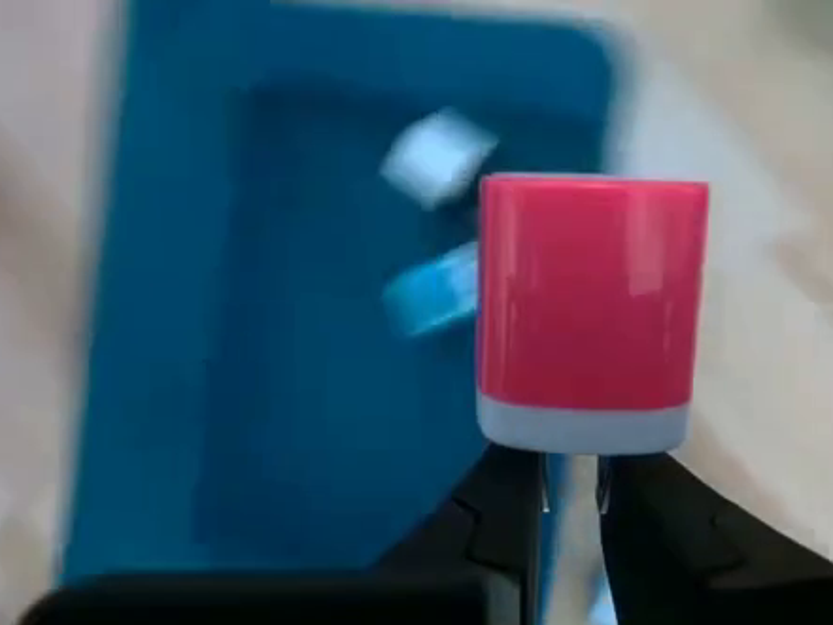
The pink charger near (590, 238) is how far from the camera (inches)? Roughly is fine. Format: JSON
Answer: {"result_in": 3}
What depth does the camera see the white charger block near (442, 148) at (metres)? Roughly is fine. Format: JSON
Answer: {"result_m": 0.24}
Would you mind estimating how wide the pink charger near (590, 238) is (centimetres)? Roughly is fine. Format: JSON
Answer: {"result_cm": 3}
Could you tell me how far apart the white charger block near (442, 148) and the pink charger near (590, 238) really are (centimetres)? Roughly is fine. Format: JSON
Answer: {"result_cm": 18}
